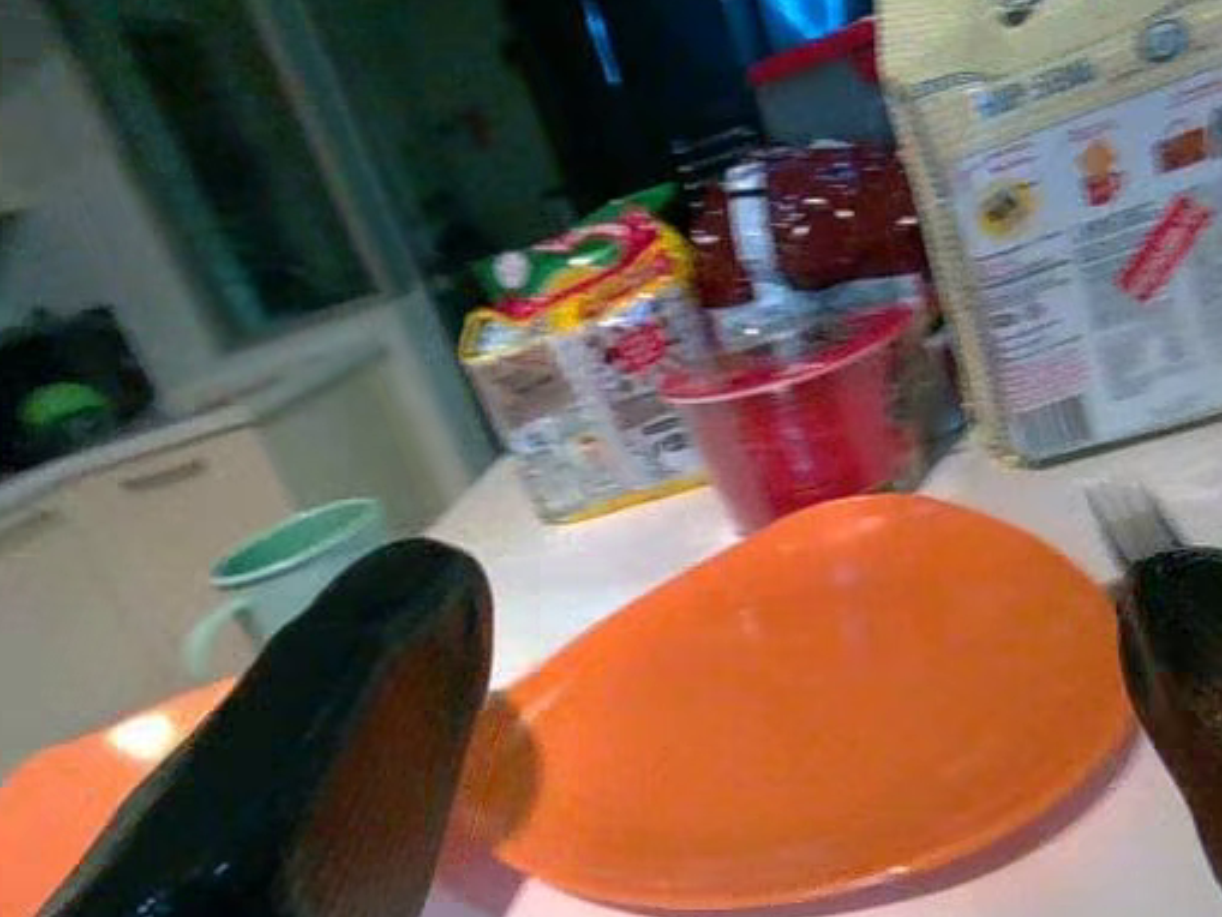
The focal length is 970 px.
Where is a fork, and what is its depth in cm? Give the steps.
Position in the image: (1134, 522)
Edge pixels: (1100, 535), (1160, 505)
Span in the image = √((1160 − 1100)² + (535 − 505)²) = 67 px
Real span ≈ 2.6 cm
Distance = focal length × real span ÷ span in the image = 970 × 2.6 ÷ 67 = 37.6 cm
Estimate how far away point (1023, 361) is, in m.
0.416
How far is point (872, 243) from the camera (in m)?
0.485
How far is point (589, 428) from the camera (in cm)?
56.4
